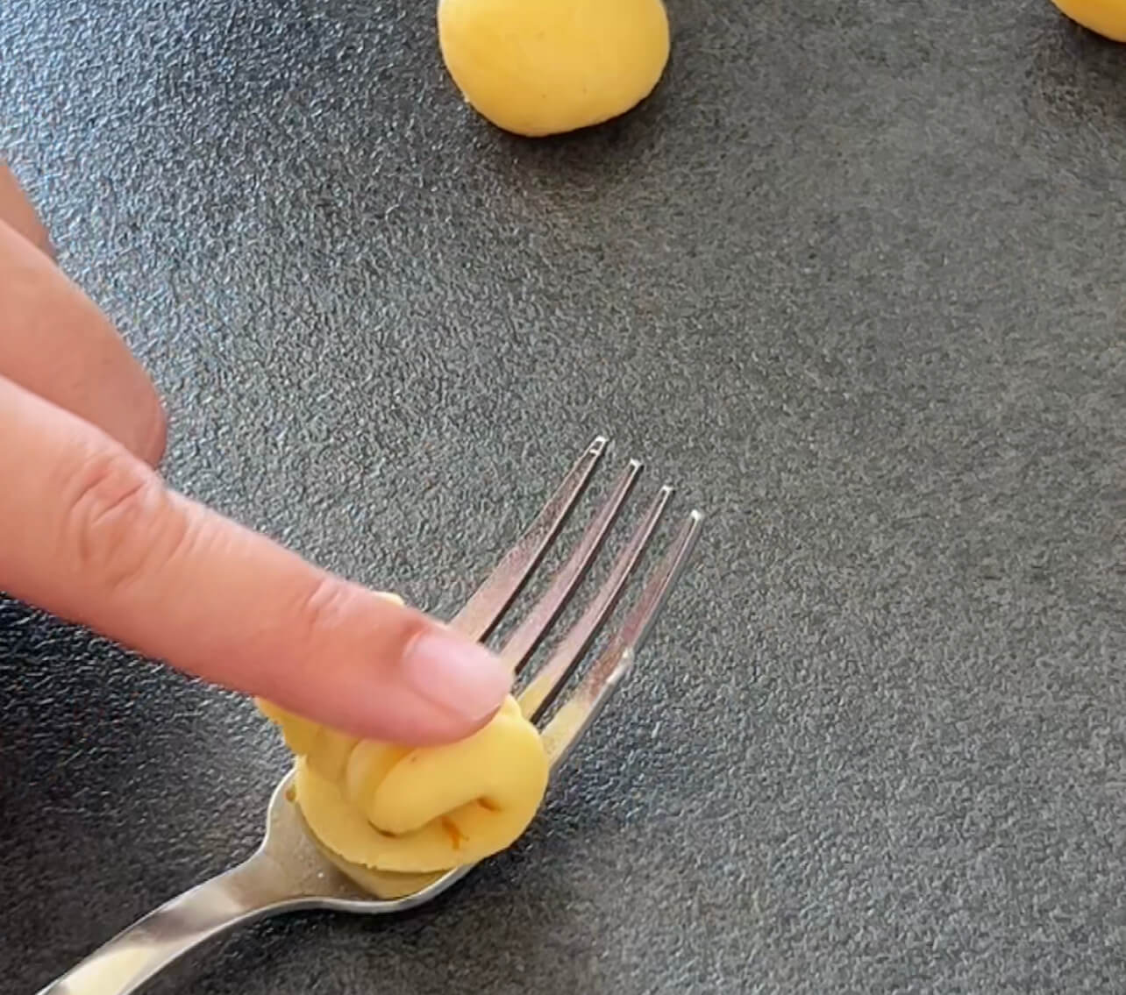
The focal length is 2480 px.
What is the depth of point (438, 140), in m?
0.333
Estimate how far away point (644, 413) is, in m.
0.301
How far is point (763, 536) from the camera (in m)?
0.289
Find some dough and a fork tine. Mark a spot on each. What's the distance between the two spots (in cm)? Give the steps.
Dough: pixel (416, 792), depth: about 24.8 cm
Fork tine: pixel (619, 650), depth: about 27.2 cm
Difference across the image: about 2.4 cm
Depth difference = 27.2 - 24.8 = 2.4 cm
Total distance = sqrt(difference across the image^2 + depth difference^2) = sqrt(2.4^2 + 2.4^2) = 3.4 cm
